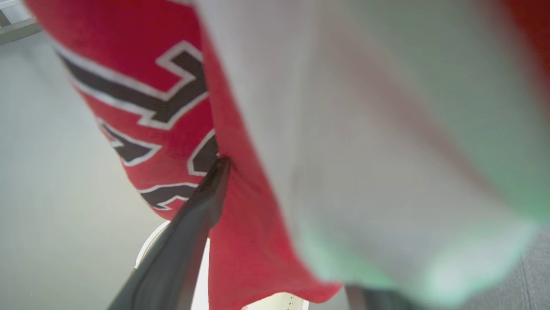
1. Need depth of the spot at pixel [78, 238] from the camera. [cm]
Estimated at 53.1 cm.
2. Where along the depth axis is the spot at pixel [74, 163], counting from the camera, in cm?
69.1 cm, roughly.
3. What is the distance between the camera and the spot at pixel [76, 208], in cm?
The depth is 58.6 cm.
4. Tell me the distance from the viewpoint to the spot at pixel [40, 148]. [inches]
Somewhere near 28.8 in.
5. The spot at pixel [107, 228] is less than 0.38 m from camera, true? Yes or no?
No
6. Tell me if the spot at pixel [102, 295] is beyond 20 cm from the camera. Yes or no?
Yes
